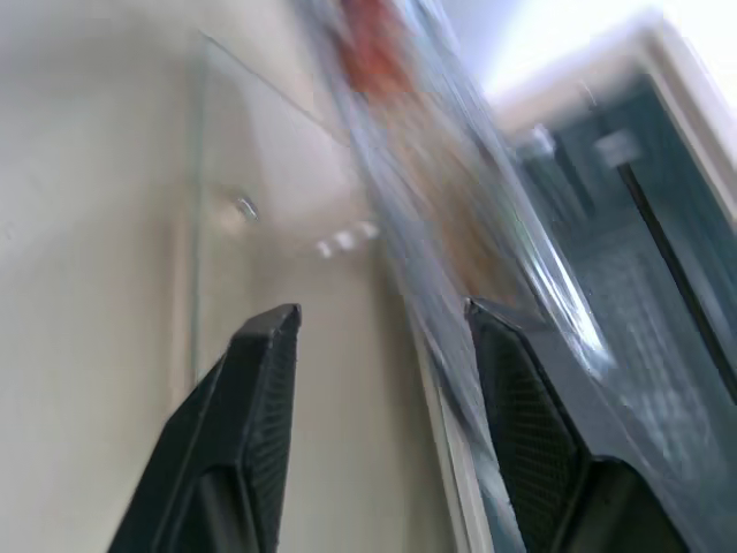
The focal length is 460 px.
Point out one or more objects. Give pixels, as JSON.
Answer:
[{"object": "sausage", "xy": [371, 45]}]

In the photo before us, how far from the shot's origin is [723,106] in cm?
19.0

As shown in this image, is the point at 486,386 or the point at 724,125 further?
the point at 724,125

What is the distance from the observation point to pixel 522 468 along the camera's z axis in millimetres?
70

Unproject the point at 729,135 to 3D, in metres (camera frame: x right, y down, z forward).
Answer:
(0.153, -0.059, 0.187)

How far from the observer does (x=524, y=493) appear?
0.070 m

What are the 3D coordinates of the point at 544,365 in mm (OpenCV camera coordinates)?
(27, 14, 68)

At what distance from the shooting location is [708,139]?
19.4cm

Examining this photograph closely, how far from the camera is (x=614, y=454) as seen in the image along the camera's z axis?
0.183 ft

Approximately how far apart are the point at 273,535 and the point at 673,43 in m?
0.251

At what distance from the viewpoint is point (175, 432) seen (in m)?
0.063

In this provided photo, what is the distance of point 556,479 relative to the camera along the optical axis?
0.202 ft

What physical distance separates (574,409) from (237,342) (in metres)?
0.052

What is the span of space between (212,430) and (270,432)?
0.011 metres

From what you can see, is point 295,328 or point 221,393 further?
point 295,328

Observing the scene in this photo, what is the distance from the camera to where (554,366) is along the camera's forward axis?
2.69 inches

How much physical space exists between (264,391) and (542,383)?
41mm

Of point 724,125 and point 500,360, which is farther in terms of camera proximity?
point 724,125
